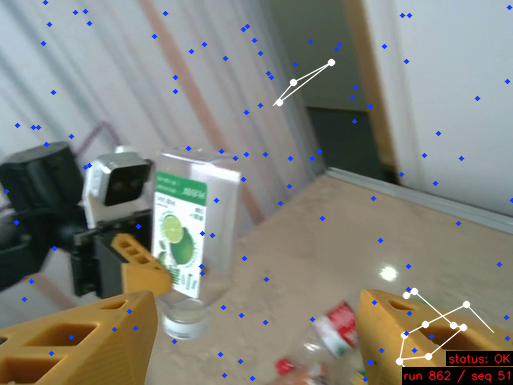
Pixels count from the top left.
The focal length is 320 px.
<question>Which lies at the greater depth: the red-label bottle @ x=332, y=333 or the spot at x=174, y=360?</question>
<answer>spot at x=174, y=360</answer>
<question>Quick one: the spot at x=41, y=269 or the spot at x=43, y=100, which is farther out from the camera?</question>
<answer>spot at x=43, y=100</answer>
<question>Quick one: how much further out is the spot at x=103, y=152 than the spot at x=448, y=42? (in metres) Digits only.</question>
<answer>0.149</answer>
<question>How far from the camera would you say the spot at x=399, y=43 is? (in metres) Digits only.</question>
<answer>0.630</answer>
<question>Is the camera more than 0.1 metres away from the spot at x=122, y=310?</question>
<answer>no</answer>
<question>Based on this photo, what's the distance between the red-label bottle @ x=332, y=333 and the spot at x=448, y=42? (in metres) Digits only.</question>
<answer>0.532</answer>
